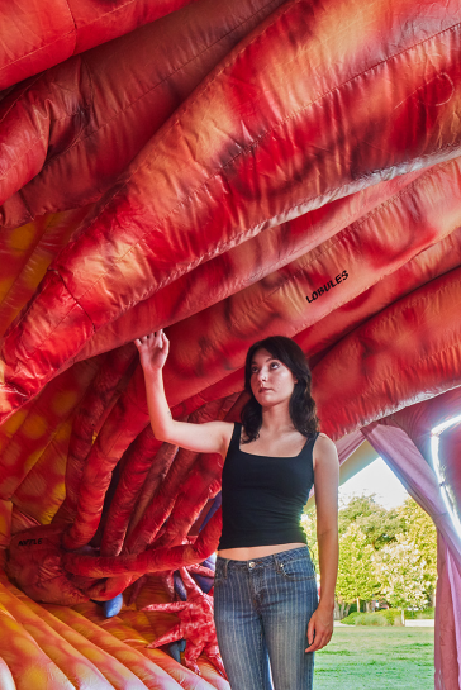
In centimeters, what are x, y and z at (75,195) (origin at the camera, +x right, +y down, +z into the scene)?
(-42, -41, 238)

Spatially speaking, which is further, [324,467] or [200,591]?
[200,591]

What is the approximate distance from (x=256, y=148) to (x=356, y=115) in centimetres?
23

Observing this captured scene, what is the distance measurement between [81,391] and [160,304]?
131 centimetres

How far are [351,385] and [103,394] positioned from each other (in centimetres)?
98

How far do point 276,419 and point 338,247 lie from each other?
943 mm

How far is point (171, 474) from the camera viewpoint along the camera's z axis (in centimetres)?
436

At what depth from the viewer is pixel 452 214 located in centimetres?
291

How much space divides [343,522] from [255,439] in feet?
52.6

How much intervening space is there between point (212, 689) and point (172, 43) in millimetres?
3045

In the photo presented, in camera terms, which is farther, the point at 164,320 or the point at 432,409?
the point at 432,409

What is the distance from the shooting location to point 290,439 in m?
2.21

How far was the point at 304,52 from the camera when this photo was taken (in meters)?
1.93

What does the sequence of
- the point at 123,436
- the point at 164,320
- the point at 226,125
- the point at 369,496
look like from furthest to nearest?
the point at 369,496 > the point at 123,436 > the point at 164,320 > the point at 226,125

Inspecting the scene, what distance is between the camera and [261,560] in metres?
2.11

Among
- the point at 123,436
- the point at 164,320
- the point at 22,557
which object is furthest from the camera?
the point at 22,557

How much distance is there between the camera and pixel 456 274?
3.52 m

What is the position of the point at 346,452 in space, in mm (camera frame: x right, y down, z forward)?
(634, 591, 5040)

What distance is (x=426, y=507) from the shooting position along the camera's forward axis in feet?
14.1

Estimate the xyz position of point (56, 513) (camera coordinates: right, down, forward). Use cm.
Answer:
(-82, 80, 420)

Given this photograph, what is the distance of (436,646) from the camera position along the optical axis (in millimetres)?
4153

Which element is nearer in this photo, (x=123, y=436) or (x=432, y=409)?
(x=123, y=436)

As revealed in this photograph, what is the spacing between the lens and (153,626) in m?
4.52
